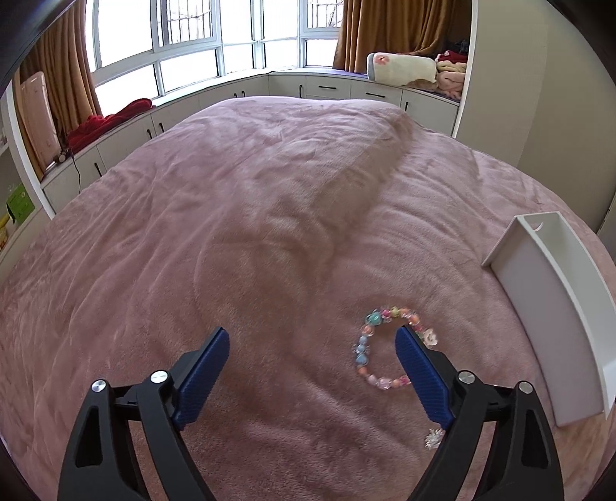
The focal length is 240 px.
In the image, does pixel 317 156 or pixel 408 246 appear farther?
pixel 317 156

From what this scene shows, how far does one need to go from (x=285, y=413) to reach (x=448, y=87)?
5.547 ft

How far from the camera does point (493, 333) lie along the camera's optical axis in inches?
8.04

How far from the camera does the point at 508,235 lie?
0.715 feet

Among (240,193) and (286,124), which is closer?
(240,193)

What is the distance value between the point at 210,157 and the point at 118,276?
325 mm

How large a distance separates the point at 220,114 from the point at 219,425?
0.851m

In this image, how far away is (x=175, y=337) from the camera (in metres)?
0.172

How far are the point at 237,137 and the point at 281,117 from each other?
14.9 cm

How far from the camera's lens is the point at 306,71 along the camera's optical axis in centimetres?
132.2

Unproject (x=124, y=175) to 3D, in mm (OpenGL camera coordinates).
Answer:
(-502, 245, -455)

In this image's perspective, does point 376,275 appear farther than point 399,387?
Yes

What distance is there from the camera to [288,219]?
0.825ft

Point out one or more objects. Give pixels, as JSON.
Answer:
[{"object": "colourful bead bracelet", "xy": [370, 347]}]

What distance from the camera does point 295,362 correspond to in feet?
0.612

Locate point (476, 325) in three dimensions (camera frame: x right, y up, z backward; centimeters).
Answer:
(18.3, -6.5, -20.8)

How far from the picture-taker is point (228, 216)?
0.255 m

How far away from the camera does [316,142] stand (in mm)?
358
